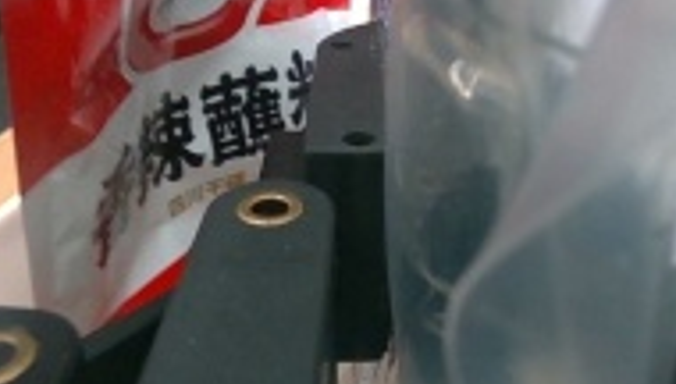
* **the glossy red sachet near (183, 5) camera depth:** 8 in.
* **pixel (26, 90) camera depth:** 6 in.
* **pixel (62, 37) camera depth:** 6 in.
